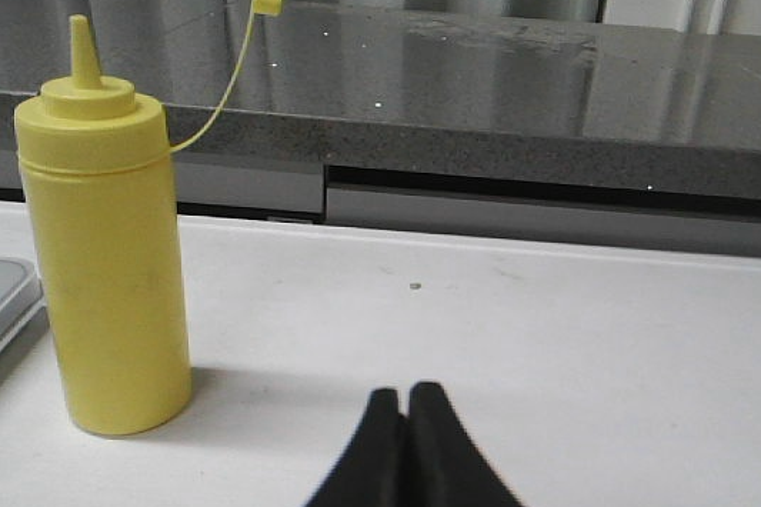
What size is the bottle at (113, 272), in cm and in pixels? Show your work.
Actual span ≈ 19.8 cm
Opposite edges: (71, 18), (140, 430)
Span in pixels = √((140 − 71)² + (430 − 18)²) = 418 px
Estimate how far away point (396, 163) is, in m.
0.568
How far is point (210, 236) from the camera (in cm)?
57.1
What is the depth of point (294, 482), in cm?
34.0
